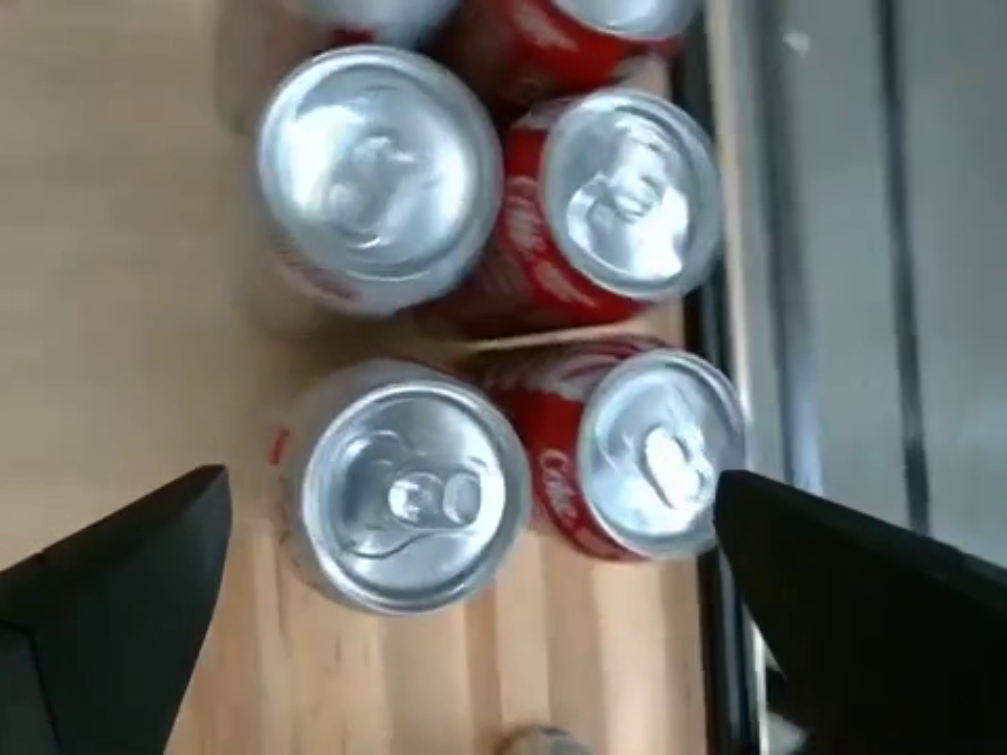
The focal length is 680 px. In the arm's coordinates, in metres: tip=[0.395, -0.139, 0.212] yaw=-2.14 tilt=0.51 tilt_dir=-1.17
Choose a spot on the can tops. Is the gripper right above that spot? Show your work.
Can tops: at (412, 487)
Spot straight below the gripper: (406, 467)
Offset right in the picture ≈ 0.001 m
Offset up in the picture ≈ -0.005 m
Picture right, in the arm's axes = (cos(yaw), sin(yaw)) = (cos(-2.14), sin(-2.14)) = (-0.539, -0.842)
Picture up, in the arm's axes = (-sin(yaw), cos(yaw)) = (0.842, -0.539)
Move = offset right × picture right + offset up × picture up = 0.001 × (-0.539, -0.842) + (-0.005) × (0.842, -0.539) = (-0.005, 0.002) m
Goal = tip + move = (0.395, -0.139) + (-0.005, 0.002) = (0.390, -0.137) m
Length of the move = √((-0.005)² + 0.002²) = 0.005 m
Lined up (within 0.02 m)? 0.005 < 0.02, so yes
